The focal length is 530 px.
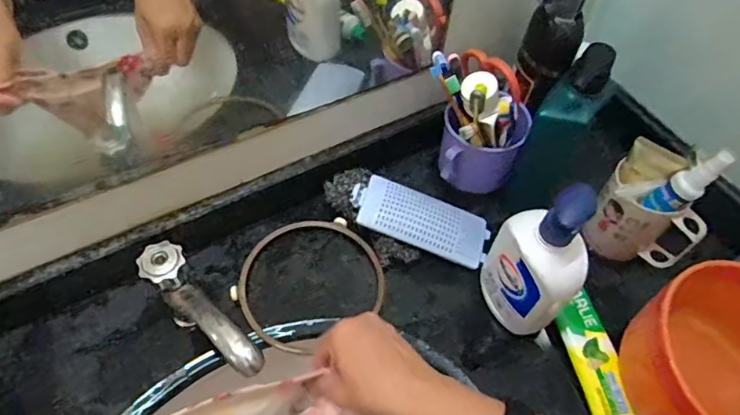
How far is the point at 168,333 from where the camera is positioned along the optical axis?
54.2 centimetres

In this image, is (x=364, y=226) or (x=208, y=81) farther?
(x=208, y=81)

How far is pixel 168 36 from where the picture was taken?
0.634 metres

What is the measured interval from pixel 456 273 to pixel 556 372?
0.460 feet

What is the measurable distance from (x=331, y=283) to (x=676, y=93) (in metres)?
0.524

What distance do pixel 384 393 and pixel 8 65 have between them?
53.1 centimetres

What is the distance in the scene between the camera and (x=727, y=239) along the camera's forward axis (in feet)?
2.028

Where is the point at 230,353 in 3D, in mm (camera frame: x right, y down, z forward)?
(-114, 120, 432)

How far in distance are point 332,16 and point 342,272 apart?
355 mm

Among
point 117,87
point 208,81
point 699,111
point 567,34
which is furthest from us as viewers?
point 208,81

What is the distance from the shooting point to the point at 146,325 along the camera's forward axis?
0.537m

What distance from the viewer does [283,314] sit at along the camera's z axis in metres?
0.555

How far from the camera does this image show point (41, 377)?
1.620 feet

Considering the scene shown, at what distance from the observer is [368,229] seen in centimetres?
59.0

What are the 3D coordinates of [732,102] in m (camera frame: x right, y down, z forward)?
(0.466, -0.134, 0.679)

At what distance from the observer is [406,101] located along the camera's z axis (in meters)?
0.607

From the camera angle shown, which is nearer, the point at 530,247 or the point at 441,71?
the point at 530,247

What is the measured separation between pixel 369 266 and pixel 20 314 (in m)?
0.342

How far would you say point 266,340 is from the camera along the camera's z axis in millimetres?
534

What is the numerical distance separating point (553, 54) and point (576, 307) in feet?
0.864

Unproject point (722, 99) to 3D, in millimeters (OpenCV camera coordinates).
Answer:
(446, -138, 669)

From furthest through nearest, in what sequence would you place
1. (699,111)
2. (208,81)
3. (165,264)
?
(208,81), (699,111), (165,264)

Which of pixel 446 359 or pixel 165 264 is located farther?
pixel 446 359
